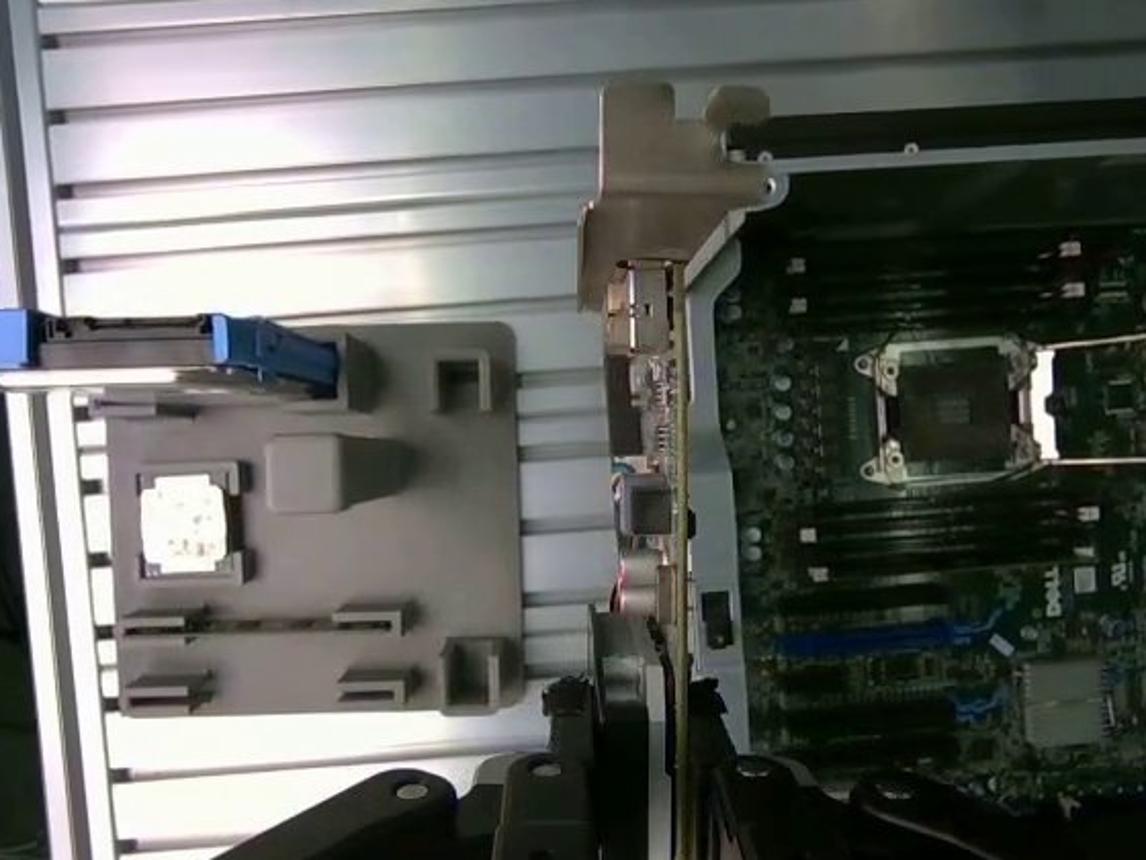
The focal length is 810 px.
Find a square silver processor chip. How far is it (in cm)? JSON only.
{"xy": [1065, 711], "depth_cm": 42.1}
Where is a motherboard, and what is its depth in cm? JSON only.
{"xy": [968, 426], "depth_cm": 42.1}
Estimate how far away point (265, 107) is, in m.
0.43
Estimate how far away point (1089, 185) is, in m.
0.34
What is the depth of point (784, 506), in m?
0.42
